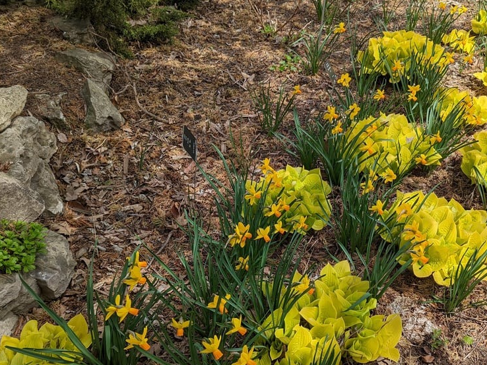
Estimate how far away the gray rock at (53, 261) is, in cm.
216.0
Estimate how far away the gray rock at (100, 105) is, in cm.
301.6
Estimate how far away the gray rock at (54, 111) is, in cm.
284.2
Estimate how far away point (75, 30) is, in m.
3.42
